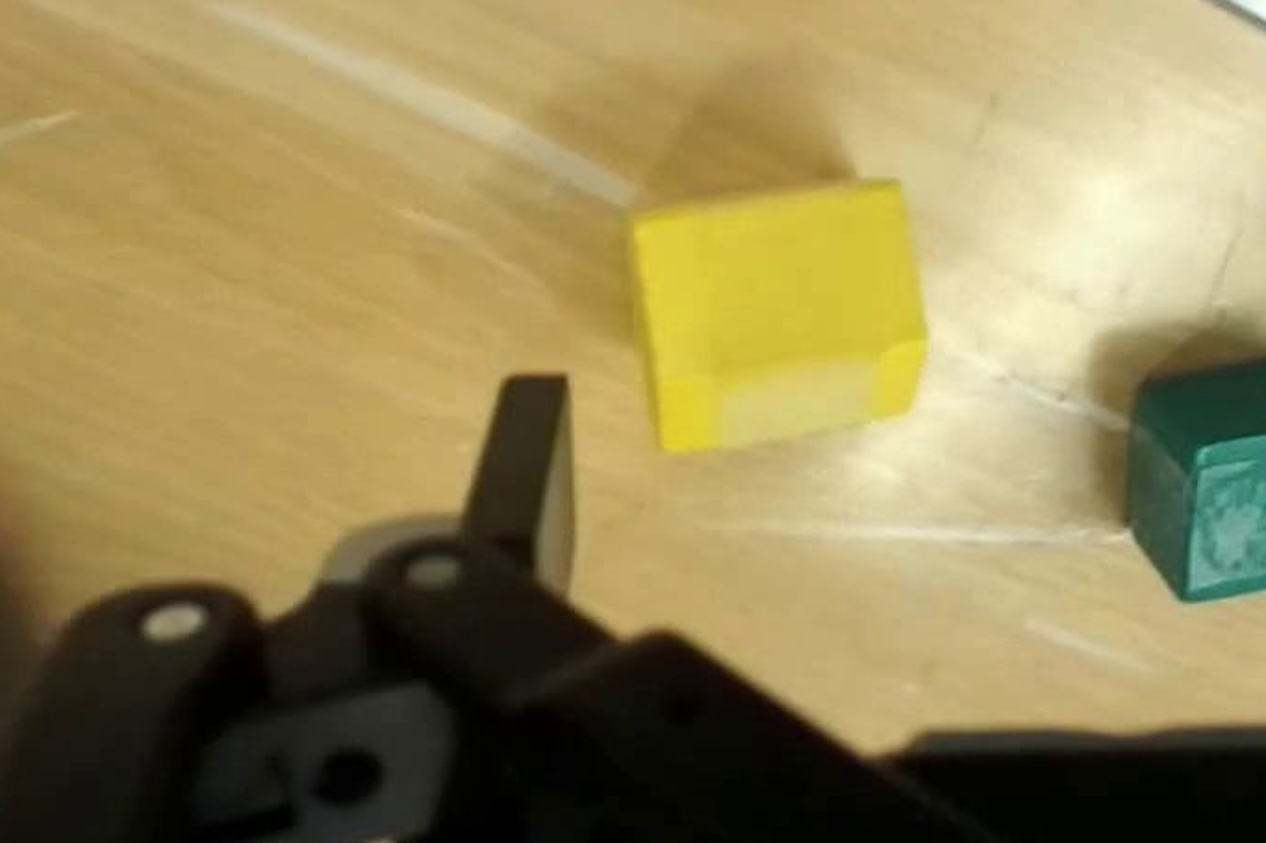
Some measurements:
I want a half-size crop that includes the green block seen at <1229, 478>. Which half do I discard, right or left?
left

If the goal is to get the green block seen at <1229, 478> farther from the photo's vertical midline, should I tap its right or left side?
left

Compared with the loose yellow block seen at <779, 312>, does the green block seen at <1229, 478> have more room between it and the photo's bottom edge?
no

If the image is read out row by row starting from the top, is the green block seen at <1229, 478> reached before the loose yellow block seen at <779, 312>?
no

